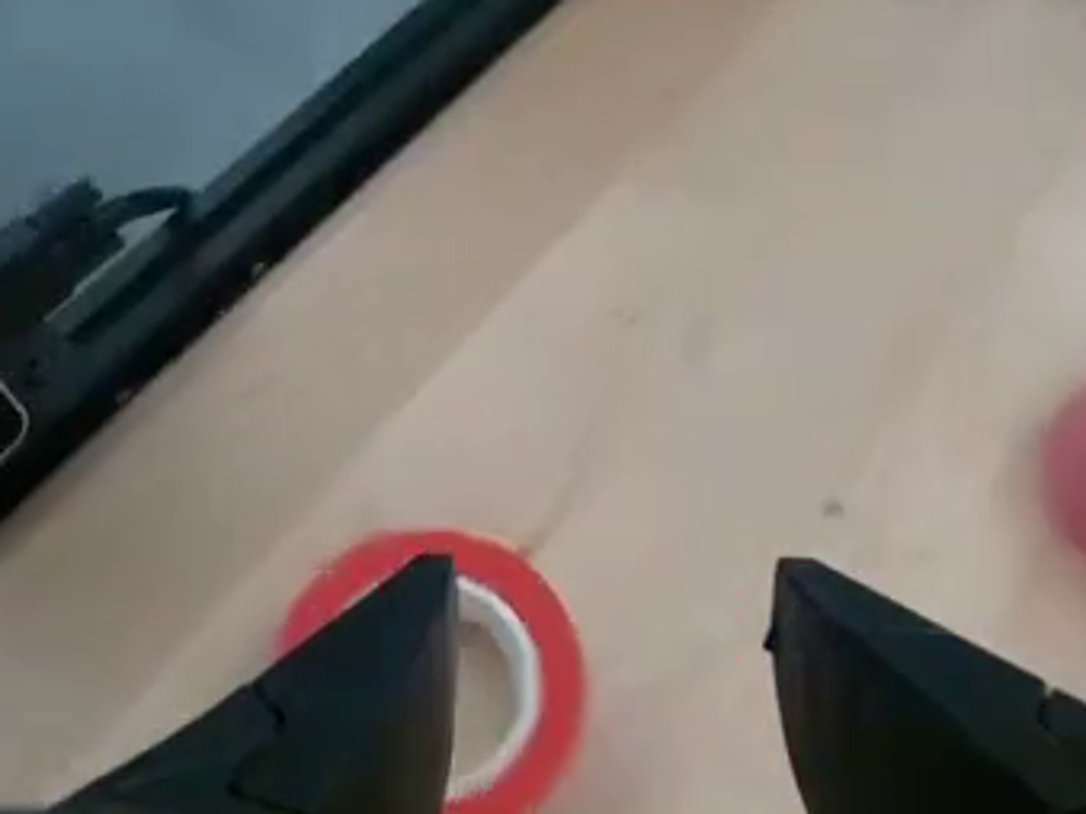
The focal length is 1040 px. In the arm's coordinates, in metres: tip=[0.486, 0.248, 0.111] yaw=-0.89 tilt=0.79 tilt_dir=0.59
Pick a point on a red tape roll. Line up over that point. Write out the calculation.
Red tape roll: at (501, 793)
Going straight down, the gripper lands at: (533, 736)
Error right in the picture ~ -0.006 m
Error up in the picture ~ -0.011 m
Picture right, in the arm's axes = (cos(yaw), sin(yaw)) = (cos(-0.89), sin(-0.89)) = (0.629, -0.777)
Picture up, in the arm's axes = (-sin(yaw), cos(yaw)) = (0.777, 0.629)
Move = error right * picture right + error up * picture up = -0.006 * (0.629, -0.777) + (-0.011) * (0.777, 0.629) = (-0.012, -0.002) m
Target = tip + move = (0.486, 0.248) + (-0.012, -0.002) = (0.474, 0.246) m
Distance to move = sqrt((-0.012)**2 + (-0.002)**2) = 0.012 m
Lined up already (within 0.02 m)? 0.012 < 0.02, so yes
